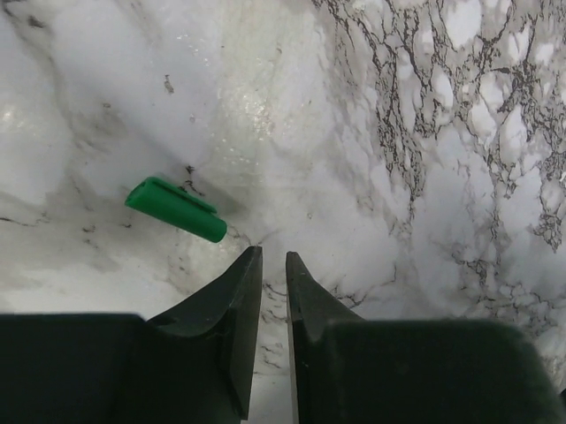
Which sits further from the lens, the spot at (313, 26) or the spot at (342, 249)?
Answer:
the spot at (342, 249)
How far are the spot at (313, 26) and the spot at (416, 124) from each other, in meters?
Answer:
0.077 m
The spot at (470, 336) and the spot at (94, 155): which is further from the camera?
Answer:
the spot at (94, 155)
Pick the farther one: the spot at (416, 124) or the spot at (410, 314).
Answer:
the spot at (410, 314)
